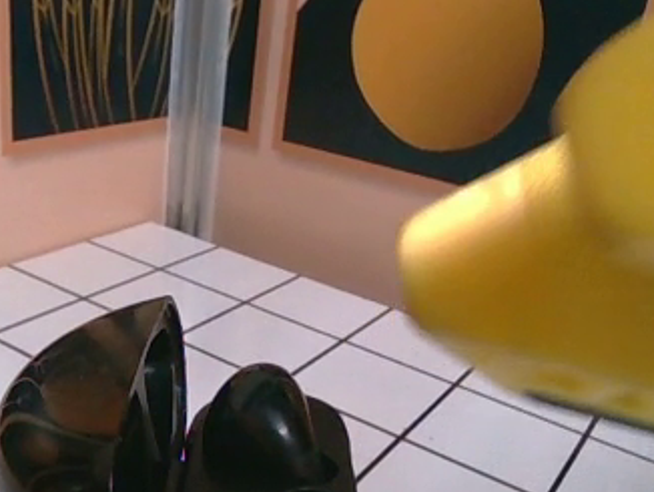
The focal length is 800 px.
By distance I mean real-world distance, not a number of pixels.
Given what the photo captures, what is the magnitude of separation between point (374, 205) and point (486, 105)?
0.472ft

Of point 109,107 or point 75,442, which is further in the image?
point 109,107

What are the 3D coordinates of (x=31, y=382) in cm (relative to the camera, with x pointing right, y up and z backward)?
(-3.0, -1.4, -7.7)

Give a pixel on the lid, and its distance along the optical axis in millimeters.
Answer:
(91,454), 68 millimeters

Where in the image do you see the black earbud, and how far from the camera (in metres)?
(261, 424), 0.089 metres

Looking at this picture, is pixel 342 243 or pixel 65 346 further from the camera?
pixel 342 243

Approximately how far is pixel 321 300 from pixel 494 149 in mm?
202

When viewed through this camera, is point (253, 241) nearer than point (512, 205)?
No

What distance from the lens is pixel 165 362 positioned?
9.5 cm

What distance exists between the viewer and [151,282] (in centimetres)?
71.6

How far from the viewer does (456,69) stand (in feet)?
2.42

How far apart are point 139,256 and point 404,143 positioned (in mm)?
277

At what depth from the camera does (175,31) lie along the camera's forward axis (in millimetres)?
831

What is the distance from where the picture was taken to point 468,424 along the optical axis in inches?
22.26

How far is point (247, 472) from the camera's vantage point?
8.5 centimetres

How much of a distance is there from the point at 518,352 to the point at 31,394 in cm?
6.0

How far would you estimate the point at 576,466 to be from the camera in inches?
21.07

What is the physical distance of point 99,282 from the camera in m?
0.70

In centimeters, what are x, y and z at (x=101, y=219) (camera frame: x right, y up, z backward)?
(-23.2, 2.7, -80.6)
